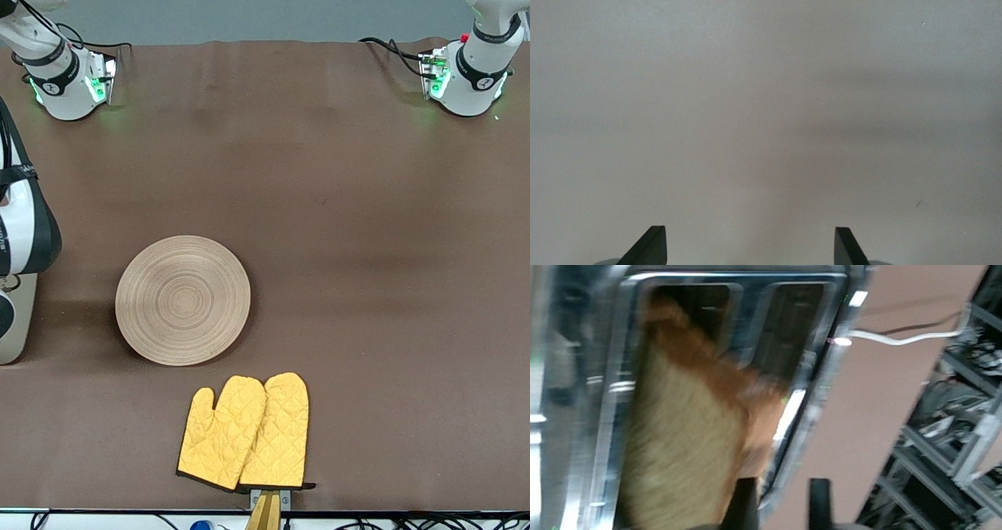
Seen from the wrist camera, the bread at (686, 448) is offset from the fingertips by 38mm left.
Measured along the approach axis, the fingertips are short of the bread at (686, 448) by 13mm.
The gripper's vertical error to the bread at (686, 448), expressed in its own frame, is 15mm up.
